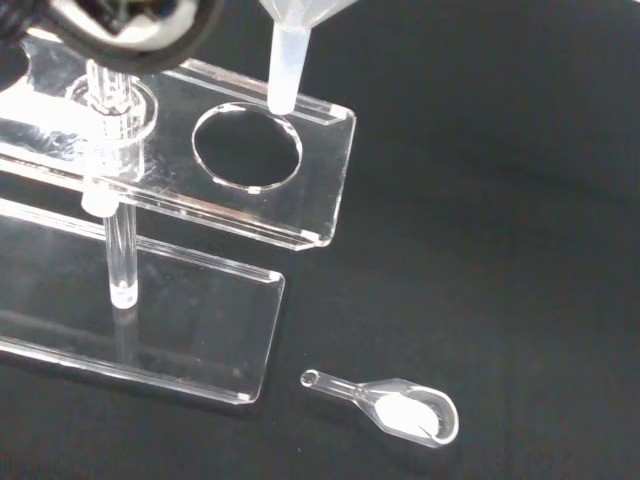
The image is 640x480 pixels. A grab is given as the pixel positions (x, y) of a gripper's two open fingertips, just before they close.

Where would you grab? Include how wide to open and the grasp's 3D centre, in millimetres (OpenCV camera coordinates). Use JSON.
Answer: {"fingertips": [[395, 437], [420, 375]], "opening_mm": 48, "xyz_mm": [58, 110, 411]}

